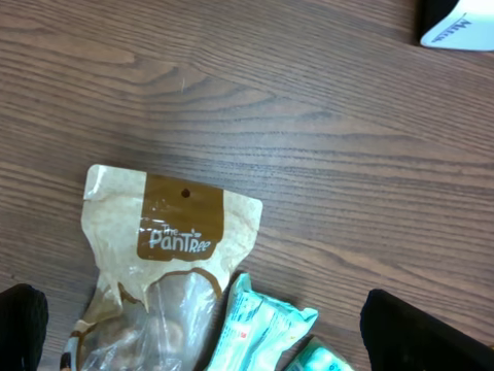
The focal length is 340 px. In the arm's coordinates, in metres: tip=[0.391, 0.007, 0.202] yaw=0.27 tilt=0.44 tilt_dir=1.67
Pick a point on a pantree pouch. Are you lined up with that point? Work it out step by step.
Pantree pouch: at (171, 228)
Going straight down, the gripper lands at: (182, 226)
Offset right in the picture ≈ -0.009 m
Offset up in the picture ≈ -0.001 m
Picture right, in the arm's axes = (cos(yaw), sin(yaw)) = (cos(0.27), sin(0.27)) = (0.964, 0.267)
Picture up, in the arm's axes = (-sin(yaw), cos(yaw)) = (-0.267, 0.964)
Move = offset right × picture right + offset up × picture up = -0.009 × (0.964, 0.267) + (-0.001) × (-0.267, 0.964) = (-0.008, -0.003) m
Goal = tip + move = (0.391, 0.007) + (-0.008, -0.003) = (0.383, 0.004) m
Length of the move = √((-0.008)² + (-0.003)²) = 0.009 m
Lined up (within 0.02 m)? 0.009 < 0.02, so yes
